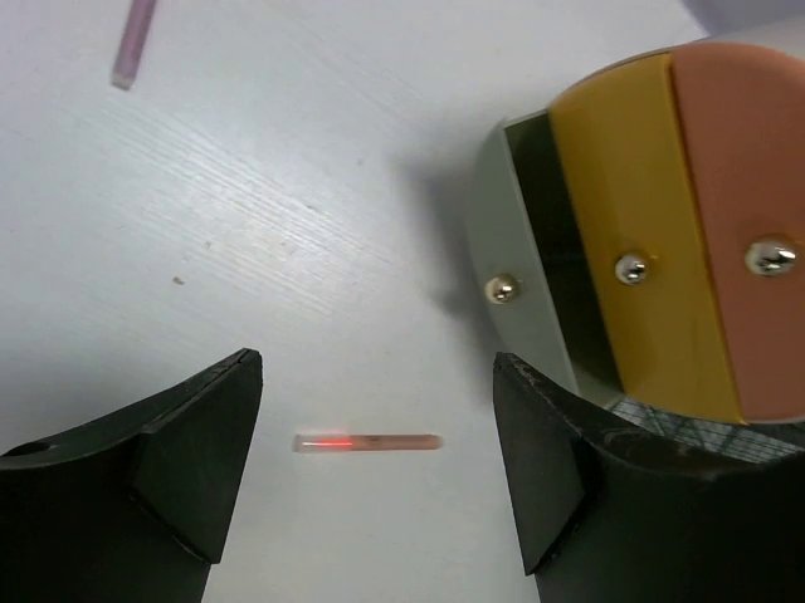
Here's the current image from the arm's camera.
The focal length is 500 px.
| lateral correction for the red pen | left |
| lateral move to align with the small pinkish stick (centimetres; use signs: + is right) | -15.5 |
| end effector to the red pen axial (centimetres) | 7.7 |
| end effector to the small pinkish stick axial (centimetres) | 23.3 |
